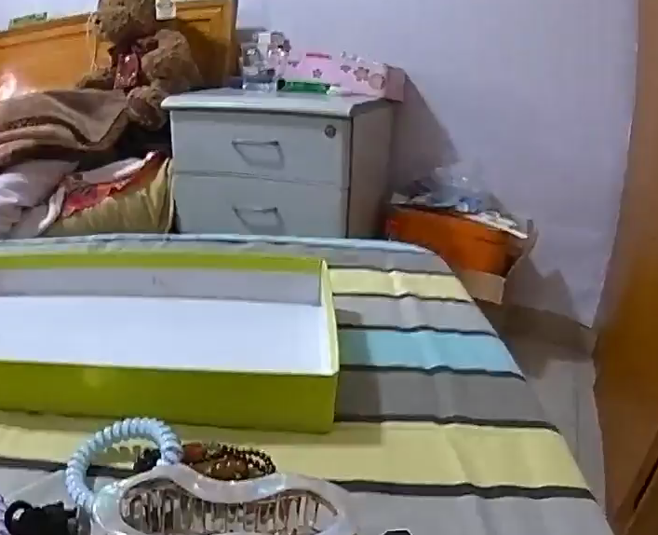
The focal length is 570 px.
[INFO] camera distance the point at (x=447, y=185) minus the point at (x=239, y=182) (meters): 0.27
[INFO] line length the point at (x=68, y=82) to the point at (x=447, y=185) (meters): 1.21
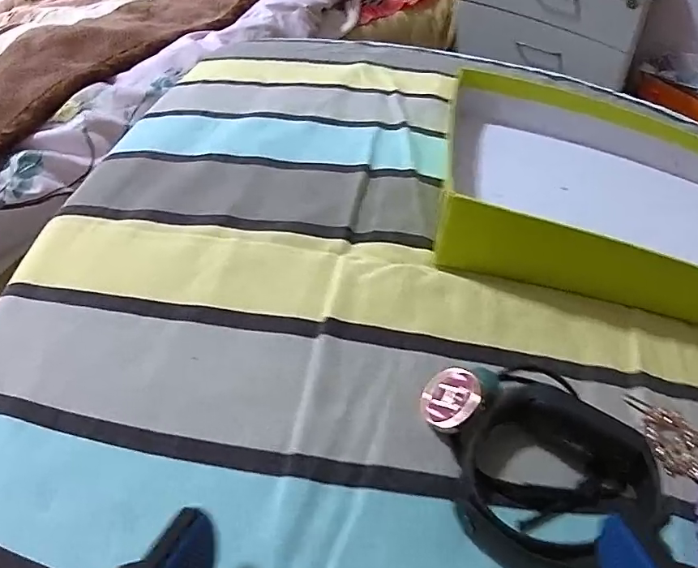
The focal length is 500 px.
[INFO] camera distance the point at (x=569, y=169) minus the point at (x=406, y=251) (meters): 0.06
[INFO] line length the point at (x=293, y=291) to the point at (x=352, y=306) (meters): 0.02
